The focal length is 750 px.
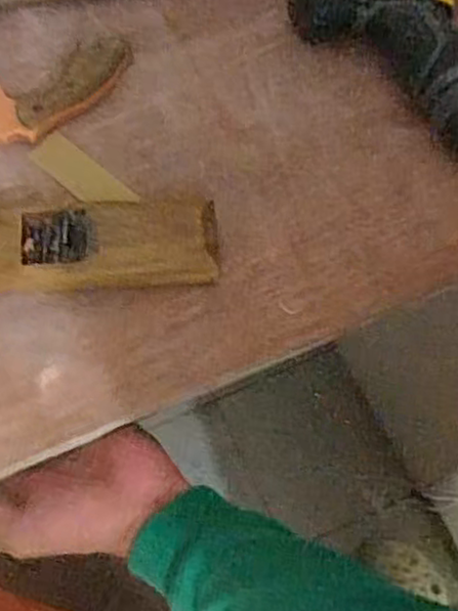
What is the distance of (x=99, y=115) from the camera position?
554 mm

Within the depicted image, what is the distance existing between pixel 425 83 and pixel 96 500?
0.37m

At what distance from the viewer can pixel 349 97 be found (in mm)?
571

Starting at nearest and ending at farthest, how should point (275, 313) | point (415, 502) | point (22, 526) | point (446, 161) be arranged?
point (22, 526), point (275, 313), point (446, 161), point (415, 502)

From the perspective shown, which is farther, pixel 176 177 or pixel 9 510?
pixel 176 177

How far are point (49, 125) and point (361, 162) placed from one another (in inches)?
9.03

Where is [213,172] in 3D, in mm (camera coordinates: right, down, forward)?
(-12, -97, 549)

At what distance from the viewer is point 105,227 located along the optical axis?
49.3cm

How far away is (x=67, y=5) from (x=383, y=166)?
0.28 metres

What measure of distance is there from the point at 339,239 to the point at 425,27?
6.76 inches

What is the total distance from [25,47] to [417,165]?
31.4cm

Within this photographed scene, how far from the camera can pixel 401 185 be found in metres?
0.56

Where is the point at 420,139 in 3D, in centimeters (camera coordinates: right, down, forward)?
(13.8, -12.1, 56.4)

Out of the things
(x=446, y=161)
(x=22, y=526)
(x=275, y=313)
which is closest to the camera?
(x=22, y=526)

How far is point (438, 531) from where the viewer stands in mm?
1304

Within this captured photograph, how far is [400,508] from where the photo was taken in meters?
1.32

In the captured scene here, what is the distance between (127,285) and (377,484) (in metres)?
0.97

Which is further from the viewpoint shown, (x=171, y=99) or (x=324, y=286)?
(x=171, y=99)

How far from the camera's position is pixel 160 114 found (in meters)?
0.56

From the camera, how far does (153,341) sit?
0.50 m

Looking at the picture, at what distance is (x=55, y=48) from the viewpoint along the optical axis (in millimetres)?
585

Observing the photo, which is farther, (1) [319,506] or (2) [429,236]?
(1) [319,506]

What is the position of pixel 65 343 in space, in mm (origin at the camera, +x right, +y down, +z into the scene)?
(-109, 25, 489)
